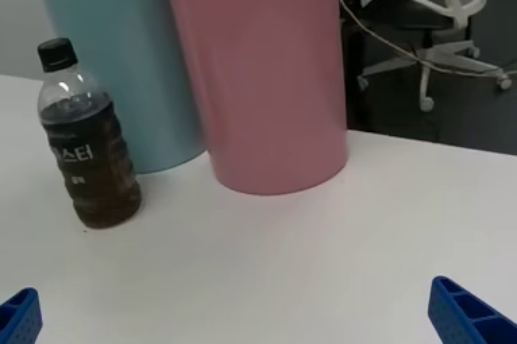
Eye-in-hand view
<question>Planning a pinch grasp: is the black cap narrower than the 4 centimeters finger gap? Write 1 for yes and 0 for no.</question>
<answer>1</answer>
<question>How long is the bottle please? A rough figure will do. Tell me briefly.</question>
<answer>Around 19 centimeters, longest side.</answer>
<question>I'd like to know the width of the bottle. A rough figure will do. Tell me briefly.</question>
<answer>Around 6 centimeters, I'd say.</answer>
